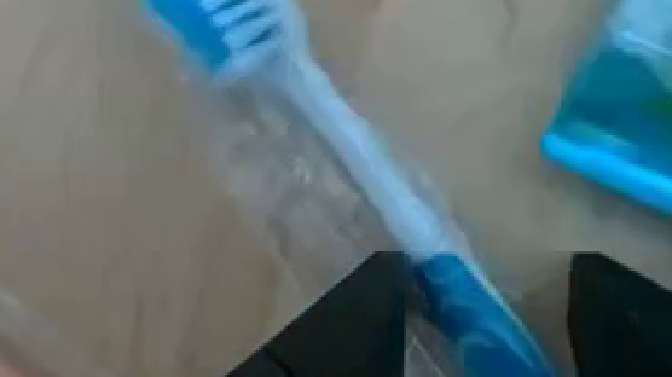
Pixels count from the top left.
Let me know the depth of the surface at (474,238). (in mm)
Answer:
approx. 99 millimeters
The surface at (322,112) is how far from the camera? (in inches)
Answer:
approx. 4.0 inches
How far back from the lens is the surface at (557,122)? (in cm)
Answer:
approx. 9.3 centimeters
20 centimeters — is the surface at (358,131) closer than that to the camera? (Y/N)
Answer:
Y
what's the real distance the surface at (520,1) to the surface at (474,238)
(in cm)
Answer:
approx. 3.2 centimeters
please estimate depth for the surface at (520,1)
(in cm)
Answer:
approx. 10.0 centimeters
